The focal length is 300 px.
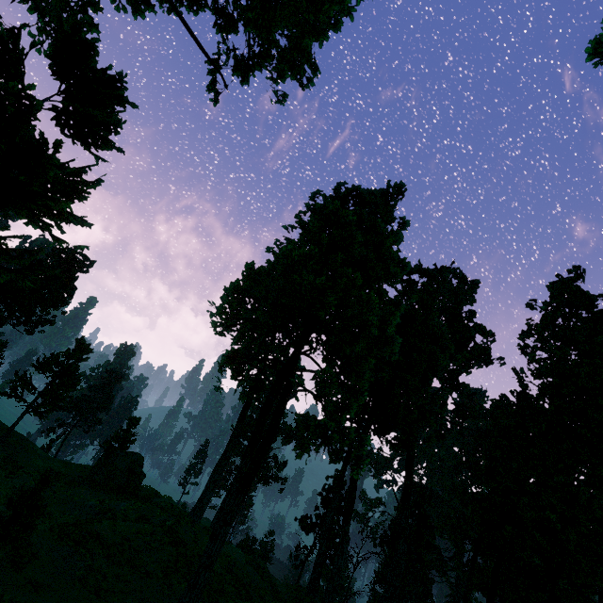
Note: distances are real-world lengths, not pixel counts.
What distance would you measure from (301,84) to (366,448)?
83.7ft

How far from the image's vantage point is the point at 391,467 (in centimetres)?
7119

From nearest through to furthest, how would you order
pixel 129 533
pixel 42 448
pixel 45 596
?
1. pixel 45 596
2. pixel 129 533
3. pixel 42 448

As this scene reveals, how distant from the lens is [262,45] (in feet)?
83.2

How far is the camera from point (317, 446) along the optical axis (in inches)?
416

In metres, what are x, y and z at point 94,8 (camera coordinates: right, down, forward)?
(-12.07, -17.07, 17.59)

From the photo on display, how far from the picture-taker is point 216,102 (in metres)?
27.7

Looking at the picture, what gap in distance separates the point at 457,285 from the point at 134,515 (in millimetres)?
43951

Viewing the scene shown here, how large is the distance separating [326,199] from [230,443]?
2103 centimetres

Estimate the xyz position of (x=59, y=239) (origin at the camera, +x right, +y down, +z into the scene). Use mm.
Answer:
(-8022, -2048, 10008)

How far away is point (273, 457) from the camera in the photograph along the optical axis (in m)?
63.5

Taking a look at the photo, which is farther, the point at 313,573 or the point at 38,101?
the point at 313,573

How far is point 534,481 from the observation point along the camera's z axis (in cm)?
2436

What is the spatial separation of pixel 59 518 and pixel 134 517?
18.4 feet

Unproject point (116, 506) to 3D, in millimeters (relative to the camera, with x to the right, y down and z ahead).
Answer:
(-14594, 16153, 23766)

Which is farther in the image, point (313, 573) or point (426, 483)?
point (426, 483)

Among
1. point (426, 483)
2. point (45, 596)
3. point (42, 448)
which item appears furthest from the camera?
point (426, 483)

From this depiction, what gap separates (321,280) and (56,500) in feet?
93.9

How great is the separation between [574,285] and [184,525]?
48.0 meters

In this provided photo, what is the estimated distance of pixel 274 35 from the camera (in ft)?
71.9

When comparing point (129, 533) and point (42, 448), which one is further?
point (42, 448)

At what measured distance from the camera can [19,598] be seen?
1138 centimetres

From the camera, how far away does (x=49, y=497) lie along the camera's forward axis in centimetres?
2381
